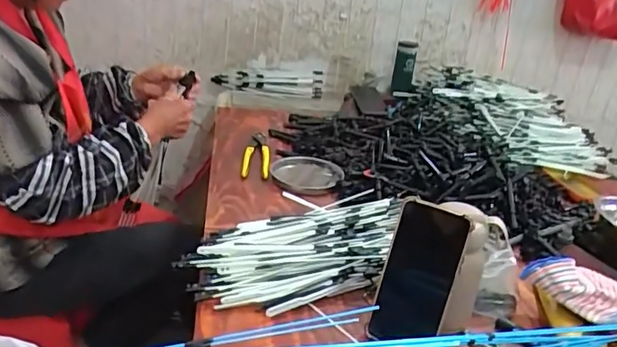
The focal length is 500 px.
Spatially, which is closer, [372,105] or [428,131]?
[428,131]

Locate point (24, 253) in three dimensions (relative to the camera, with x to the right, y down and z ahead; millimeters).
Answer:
(-469, 133, 827)

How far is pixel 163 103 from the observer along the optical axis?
961 millimetres

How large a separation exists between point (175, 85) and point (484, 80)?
842 millimetres

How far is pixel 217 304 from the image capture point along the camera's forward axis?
574 mm

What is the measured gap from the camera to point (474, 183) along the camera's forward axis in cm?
82.9

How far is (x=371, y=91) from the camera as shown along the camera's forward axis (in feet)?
4.785

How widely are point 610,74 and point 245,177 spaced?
4.650ft

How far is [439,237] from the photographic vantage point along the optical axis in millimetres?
541

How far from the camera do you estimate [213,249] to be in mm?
617

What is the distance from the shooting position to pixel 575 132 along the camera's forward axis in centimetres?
122.2

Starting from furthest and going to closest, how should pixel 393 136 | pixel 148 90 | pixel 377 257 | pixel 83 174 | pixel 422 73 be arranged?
pixel 422 73
pixel 393 136
pixel 148 90
pixel 83 174
pixel 377 257

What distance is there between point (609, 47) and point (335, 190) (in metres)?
1.264

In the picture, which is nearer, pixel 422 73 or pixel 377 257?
pixel 377 257

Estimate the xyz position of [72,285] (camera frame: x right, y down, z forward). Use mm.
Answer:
(-445, 211, 943)

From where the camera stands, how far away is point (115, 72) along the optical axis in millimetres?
982

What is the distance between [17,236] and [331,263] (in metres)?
0.546

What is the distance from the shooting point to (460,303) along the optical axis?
1.918 feet

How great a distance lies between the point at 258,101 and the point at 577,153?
2.578 ft

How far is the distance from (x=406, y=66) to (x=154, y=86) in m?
0.789

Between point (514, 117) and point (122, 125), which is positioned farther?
point (514, 117)

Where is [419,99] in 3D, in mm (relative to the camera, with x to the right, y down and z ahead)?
(327, -219, 1477)

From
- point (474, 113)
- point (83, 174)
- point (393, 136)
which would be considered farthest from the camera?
point (474, 113)
